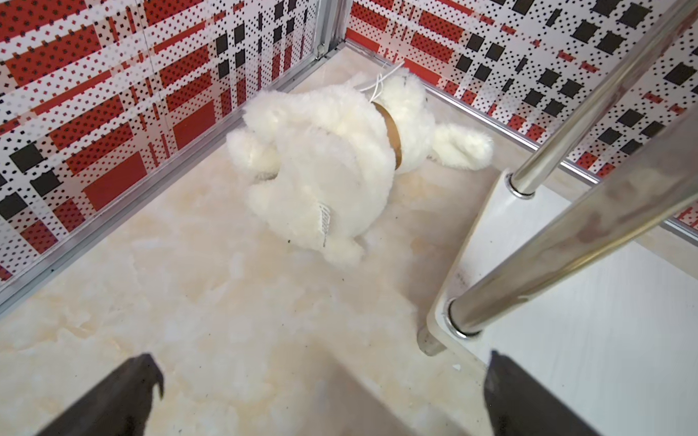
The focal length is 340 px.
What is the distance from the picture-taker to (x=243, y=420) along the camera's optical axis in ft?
0.899

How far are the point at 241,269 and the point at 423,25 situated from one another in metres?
0.437

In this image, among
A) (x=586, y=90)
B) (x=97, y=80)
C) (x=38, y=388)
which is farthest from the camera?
(x=586, y=90)

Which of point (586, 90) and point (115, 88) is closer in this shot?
point (115, 88)

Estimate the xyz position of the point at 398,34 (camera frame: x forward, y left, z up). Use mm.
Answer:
(549, -80, 282)

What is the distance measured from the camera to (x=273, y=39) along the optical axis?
469mm

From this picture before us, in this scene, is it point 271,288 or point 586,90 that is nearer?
point 271,288

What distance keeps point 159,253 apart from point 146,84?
0.163 metres

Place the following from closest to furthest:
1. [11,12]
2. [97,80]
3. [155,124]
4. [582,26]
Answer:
1. [11,12]
2. [97,80]
3. [155,124]
4. [582,26]

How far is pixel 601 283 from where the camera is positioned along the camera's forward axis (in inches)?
13.16

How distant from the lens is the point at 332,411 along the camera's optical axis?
0.962ft

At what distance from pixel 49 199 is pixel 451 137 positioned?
0.411 meters

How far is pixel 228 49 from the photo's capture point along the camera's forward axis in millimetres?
399

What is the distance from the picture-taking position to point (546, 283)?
20.7cm

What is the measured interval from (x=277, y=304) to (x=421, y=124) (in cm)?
22.4

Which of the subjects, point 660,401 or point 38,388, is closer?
point 38,388

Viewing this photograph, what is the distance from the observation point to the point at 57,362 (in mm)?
257

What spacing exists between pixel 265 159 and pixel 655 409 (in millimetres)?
352

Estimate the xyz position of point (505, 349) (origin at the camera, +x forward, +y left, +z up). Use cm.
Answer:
(28.1, -11.4, -8.9)

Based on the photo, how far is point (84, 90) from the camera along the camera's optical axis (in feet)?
0.889

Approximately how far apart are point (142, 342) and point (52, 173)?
0.168 metres

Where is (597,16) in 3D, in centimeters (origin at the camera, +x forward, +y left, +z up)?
(42.5, -29.6, 22.9)

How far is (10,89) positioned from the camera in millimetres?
221
